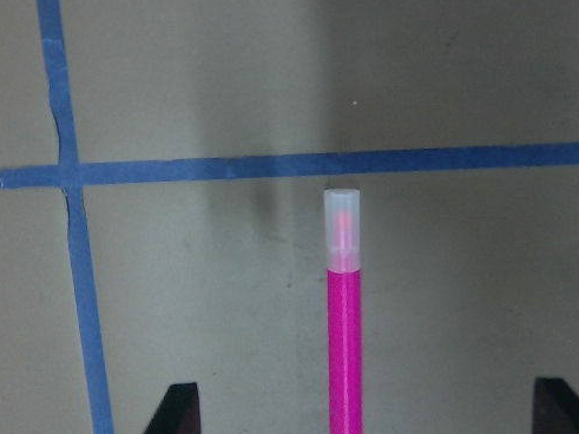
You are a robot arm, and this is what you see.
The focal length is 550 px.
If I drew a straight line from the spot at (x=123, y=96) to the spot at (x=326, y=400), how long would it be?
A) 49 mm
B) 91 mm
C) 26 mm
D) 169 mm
D)
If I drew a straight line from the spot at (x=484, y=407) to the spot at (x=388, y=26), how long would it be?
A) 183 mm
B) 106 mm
A)
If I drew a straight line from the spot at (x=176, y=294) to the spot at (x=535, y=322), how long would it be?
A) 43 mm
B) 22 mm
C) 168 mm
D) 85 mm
C)
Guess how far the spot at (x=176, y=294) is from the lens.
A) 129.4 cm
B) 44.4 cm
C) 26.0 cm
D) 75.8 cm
C)
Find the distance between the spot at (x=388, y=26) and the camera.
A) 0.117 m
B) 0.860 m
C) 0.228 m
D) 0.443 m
C)
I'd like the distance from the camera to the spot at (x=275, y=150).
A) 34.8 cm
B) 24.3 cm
B)
